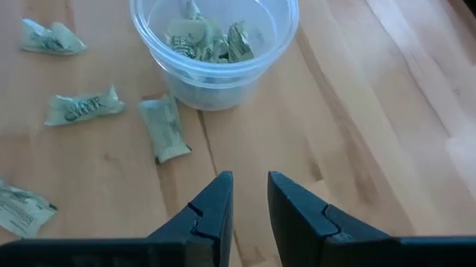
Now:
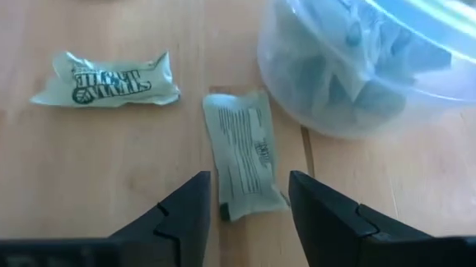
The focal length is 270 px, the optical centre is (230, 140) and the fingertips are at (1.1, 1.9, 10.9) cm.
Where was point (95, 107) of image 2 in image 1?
[78, 121]
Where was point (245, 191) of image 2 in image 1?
[166, 147]
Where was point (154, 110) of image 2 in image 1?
[112, 116]
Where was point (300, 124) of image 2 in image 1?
[195, 108]
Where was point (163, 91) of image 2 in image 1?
[114, 105]
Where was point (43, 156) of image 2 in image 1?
[57, 152]
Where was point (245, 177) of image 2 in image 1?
[165, 140]
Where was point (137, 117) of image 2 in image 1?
[103, 122]
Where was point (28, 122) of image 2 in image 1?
[44, 137]
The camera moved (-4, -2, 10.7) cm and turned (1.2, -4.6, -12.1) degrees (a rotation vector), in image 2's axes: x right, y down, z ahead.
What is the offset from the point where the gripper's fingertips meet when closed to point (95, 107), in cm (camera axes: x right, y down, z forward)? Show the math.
In image 1: (78, 121)
Lens distortion: small
With the camera's turn undone = (78, 121) rotated by (-1.2, 4.6, 12.1) degrees = (112, 99)
Disparity in x = 112 - 95 = 17 px
Pixels from centre = 112 - 230 = -118 px
Depth = (focal length · move right - pixels from centre · move ahead) / disparity = (270 · (-4) - (-118) · 10.7) / 17 = (-1080 - (-1262.6)) / 17 = 182.6 / 17 = 10.7 cm
Right of the camera = (x - centre x) · depth / focal length = (95 - 230) · 10.7 / 270 = -5.3 cm
Down from the camera = (y - centre y) · depth / focal length = (107 - 140) · 10.7 / 270 = -1.3 cm
From the fingertips = (right, down, depth) - fingertips = (-5.3, -1.3, 10.7) - (1.1, 1.9, 10.9) = (-6.4, -3.2, -0.2) cm
Between the fingers? no
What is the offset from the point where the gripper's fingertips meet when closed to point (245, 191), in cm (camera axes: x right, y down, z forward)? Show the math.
In image 1: (166, 147)
Lens distortion: small
With the camera's turn undone = (166, 147) rotated by (-1.2, 4.6, 12.1) degrees = (188, 141)
Disparity in x = 188 - 245 = -57 px
Pixels from centre = 188 - 230 = -42 px
Depth = (focal length · move right - pixels from centre · move ahead) / disparity = (270 · (-4) - (-42) · 10.7) / (-57) = (-1080 - (-449.4)) / (-57) = -630.6 / (-57) = 11.1 cm
Right of the camera = (x - centre x) · depth / focal length = (245 - 230) · 11.1 / 270 = 0.6 cm
Down from the camera = (y - centre y) · depth / focal length = (191 - 140) · 11.1 / 270 = 2.1 cm
From the fingertips = (right, down, depth) - fingertips = (0.6, 2.1, 11.1) - (1.1, 1.9, 10.9) = (-0.5, 0.2, 0.2) cm
Between the fingers? yes
